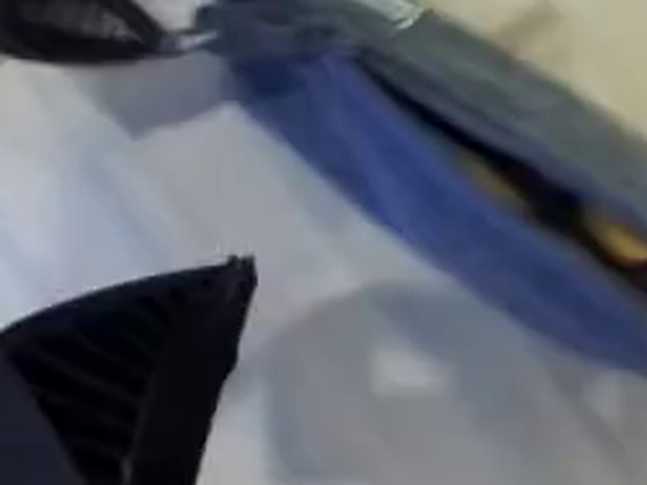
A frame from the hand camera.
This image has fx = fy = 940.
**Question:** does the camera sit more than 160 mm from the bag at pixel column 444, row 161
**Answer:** Yes.

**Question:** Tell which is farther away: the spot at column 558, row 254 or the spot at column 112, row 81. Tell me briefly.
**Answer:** The spot at column 112, row 81 is farther.

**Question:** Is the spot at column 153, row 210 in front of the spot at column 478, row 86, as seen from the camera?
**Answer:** No.

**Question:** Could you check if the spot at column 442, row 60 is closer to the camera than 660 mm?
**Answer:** Yes.

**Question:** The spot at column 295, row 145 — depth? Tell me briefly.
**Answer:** It's roughly 403 mm from the lens.

